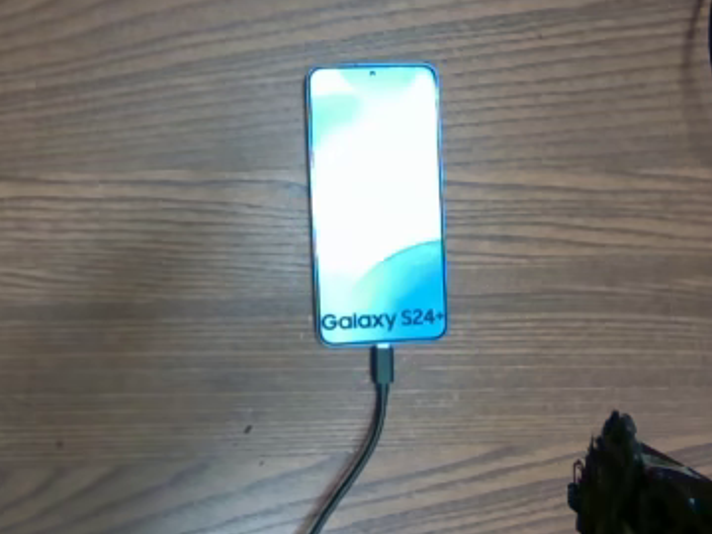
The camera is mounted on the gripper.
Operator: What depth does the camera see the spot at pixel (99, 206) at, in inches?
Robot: Around 13.5in.
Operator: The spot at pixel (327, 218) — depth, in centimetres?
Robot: Around 36.1cm.
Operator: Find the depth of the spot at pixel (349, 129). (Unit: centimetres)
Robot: Around 36.0cm.
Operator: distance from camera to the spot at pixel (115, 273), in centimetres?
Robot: Around 34.5cm.
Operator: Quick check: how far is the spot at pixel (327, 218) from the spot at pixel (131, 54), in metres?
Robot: Around 0.142m.
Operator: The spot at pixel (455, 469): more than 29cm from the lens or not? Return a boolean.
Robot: True
